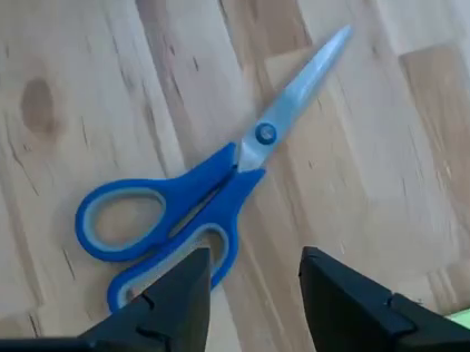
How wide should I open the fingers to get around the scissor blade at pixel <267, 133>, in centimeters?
1.5
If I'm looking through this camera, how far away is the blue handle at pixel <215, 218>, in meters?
0.181
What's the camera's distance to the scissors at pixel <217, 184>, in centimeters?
18.5
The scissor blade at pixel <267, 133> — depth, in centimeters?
18.8
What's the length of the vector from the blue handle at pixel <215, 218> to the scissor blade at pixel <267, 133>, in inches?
2.0
